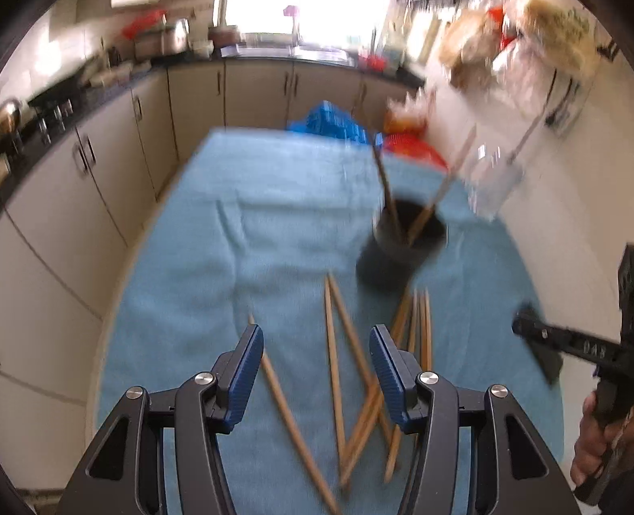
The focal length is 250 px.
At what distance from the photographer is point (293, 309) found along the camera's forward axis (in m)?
0.269

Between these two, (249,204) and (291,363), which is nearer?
(291,363)

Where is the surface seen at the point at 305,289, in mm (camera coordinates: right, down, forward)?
(-14, 37, 286)

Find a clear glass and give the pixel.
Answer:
(496, 186)

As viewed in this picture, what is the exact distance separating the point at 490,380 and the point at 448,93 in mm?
1155

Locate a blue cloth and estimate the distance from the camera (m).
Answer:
(246,239), 0.314 m

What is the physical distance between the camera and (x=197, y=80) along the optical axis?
3.271 feet

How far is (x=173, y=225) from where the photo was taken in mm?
304

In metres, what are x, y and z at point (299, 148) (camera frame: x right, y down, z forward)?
(-0.035, -0.222, 0.472)

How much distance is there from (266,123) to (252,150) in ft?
3.386

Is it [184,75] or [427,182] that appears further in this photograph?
[184,75]

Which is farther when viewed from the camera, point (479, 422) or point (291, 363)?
point (291, 363)

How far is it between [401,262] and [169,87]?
60.99 inches

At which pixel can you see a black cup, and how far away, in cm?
(403, 247), 22.9 cm

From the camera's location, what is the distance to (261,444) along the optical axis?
6.95 inches

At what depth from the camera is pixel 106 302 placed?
0.789 metres

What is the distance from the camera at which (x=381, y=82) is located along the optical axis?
1069 mm

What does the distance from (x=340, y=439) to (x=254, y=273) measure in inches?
8.08

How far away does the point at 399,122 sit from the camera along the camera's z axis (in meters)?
1.029

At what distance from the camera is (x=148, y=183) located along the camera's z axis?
109.2cm
